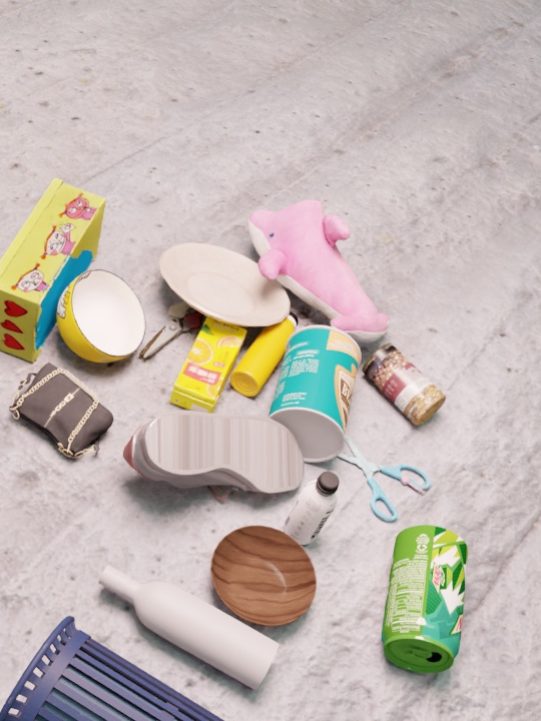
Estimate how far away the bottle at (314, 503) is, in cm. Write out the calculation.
Opposite edges: (334, 473), (293, 539)
Real span ≈ 8.8 cm
Span in the image = √((334 - 293)² + (539 - 473)²) = 78 px
Focal length ≈ 920 px
Distance from the camera = focal length × real span / span in the image = 920 × 8.8 / 78 = 103.8 cm
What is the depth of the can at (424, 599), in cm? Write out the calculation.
Opposite edges: (432, 525), (417, 672)
Real span ≈ 16.4 cm
Span in the image = √((432 - 417)² + (672 - 525)²) = 148 px
Distance from the camera = focal length × real span / span in the image = 920 × 16.4 / 148 = 101.9 cm
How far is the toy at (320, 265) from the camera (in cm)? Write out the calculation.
Opposite edges: (301, 200), (362, 343)
Real span ≈ 21.3 cm
Span in the image = √((362 - 301)² + (343 - 200)²) = 155 px
Distance from the camera = focal length × real span / span in the image = 920 × 21.3 / 155 = 126.4 cm
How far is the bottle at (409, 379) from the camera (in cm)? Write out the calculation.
Opposite edges: (372, 355), (434, 414)
Real span ≈ 11.5 cm
Span in the image = √((434 - 372)² + (414 - 355)²) = 86 px
Distance from the camera = focal length × real span / span in the image = 920 × 11.5 / 86 = 123.0 cm
